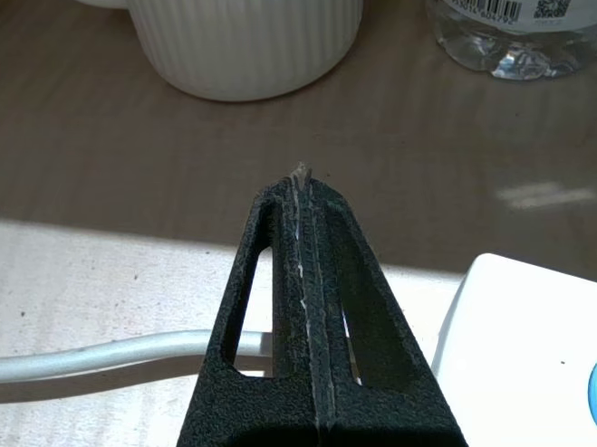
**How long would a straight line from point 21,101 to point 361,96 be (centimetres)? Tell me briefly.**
Taking depth into account, point 21,101 and point 361,96 are 15.9 centimetres apart.

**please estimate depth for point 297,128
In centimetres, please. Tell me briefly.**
The estimated depth of point 297,128 from the camera is 24.6 centimetres.

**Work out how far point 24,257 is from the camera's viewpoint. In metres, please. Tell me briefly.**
The distance between the lens and point 24,257 is 0.217 metres.

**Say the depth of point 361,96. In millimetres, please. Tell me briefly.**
The range from the camera to point 361,96 is 254 millimetres.

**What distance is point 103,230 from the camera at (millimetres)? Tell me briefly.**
Seen from the camera, point 103,230 lies at a depth of 222 millimetres.

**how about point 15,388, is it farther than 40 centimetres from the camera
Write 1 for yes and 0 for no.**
0

